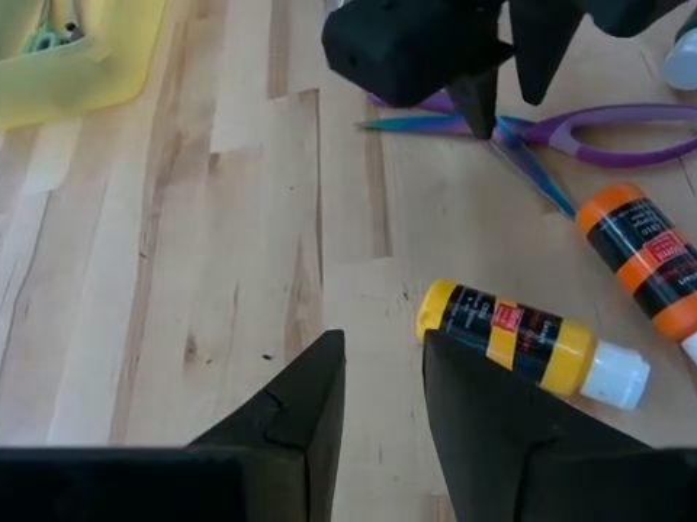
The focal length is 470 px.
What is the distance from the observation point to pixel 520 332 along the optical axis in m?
0.209

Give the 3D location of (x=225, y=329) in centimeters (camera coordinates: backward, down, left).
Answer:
(-28.3, 4.2, 7.4)

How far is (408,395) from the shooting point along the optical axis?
0.787 ft

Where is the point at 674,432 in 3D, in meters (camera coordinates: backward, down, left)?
(-0.206, 0.076, -0.143)

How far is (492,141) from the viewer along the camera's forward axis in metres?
0.294

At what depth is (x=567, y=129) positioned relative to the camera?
0.279 metres

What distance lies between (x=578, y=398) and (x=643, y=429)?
0.029 meters

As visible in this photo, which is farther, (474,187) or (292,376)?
(474,187)

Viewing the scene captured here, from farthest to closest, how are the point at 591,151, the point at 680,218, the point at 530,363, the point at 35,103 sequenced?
the point at 35,103 > the point at 591,151 > the point at 680,218 > the point at 530,363

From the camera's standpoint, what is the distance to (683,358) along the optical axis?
21.8cm

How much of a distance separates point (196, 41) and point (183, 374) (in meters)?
0.309

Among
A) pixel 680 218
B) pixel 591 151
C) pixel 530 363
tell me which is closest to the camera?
pixel 530 363

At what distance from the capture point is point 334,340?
0.322ft

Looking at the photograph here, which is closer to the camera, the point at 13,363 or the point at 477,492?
the point at 477,492

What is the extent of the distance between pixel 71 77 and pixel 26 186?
0.099m

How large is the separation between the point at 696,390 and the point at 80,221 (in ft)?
1.312

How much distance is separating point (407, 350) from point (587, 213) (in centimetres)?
11.4

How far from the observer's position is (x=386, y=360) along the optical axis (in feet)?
0.823

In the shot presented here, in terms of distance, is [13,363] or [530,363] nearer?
[530,363]

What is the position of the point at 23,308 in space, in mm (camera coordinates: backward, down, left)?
(-329, 34, 232)

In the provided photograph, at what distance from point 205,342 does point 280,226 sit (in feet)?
0.286

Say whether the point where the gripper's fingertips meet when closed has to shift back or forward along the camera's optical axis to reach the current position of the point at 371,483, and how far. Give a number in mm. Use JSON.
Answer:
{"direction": "forward", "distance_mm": 115}

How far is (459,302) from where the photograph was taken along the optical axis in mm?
222

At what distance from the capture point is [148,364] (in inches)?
11.18

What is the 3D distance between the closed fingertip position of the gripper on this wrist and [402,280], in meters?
0.162

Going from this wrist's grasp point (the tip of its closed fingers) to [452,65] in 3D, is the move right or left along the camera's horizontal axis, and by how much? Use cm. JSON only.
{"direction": "right", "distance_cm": 3.4}

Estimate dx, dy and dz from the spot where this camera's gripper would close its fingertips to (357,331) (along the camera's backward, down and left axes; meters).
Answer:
(-0.153, 0.019, 0.004)
